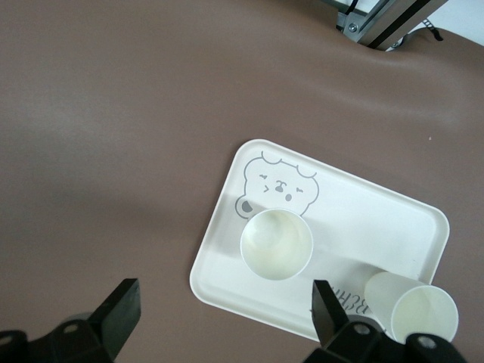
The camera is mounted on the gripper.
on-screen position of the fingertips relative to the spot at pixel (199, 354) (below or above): above
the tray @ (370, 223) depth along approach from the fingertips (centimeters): 23.1
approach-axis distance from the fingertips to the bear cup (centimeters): 21.9
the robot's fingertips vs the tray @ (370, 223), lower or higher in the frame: lower
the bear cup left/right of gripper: right
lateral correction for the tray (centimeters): right by 18.1
